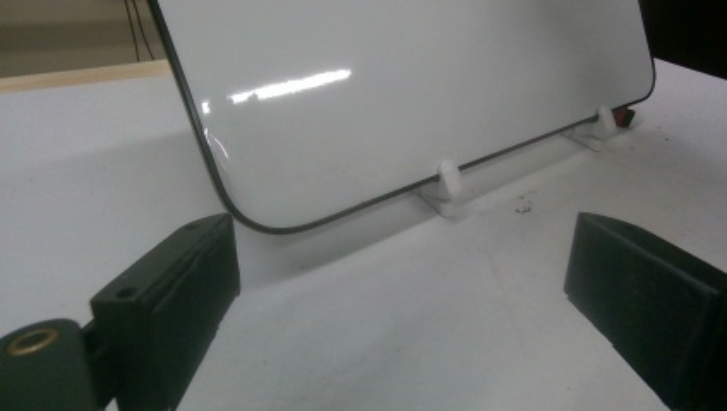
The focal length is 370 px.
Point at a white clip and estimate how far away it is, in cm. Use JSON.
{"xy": [439, 192], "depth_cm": 22.6}
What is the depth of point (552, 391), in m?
0.16
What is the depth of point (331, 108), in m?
0.19
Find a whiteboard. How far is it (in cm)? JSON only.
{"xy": [343, 91], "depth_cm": 19.4}
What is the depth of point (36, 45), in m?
1.06
